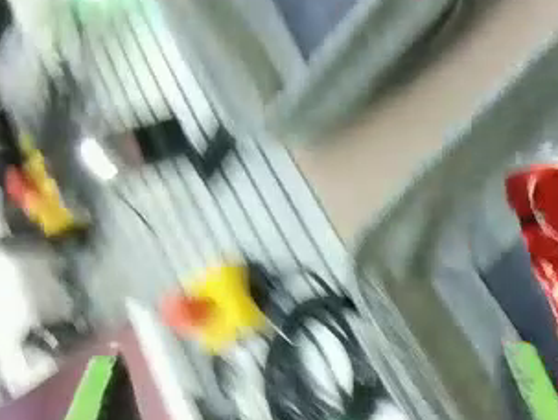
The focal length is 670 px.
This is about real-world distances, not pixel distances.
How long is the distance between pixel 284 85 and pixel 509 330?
0.722ft

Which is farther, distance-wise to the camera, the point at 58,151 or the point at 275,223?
the point at 58,151

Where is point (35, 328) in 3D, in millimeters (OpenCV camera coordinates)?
(-310, 152, 806)

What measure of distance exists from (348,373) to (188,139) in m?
0.296

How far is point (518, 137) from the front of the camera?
335mm

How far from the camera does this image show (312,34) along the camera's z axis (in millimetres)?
454

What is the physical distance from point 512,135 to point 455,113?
0.060 metres

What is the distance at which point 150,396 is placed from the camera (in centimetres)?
75.5

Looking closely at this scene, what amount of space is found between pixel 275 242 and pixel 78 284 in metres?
0.410

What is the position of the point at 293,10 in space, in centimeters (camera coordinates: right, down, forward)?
(1.0, -14.3, 46.5)

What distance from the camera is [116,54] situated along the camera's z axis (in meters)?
0.865

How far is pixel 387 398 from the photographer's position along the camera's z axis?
56.5 cm

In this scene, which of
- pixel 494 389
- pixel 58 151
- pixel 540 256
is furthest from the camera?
pixel 58 151

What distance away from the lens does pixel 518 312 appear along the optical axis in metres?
0.354

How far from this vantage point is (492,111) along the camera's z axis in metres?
0.288

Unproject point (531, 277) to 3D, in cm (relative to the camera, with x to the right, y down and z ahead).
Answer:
(13.9, 3.8, 34.9)

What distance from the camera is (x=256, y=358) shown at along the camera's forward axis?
2.265 feet

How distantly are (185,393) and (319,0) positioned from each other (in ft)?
1.557

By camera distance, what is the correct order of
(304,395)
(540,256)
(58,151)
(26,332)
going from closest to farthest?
(540,256) → (304,395) → (26,332) → (58,151)

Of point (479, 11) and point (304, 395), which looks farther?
point (304, 395)

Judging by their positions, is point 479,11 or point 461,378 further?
point 479,11

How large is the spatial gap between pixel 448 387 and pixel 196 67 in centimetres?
26.4

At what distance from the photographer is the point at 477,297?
368 mm
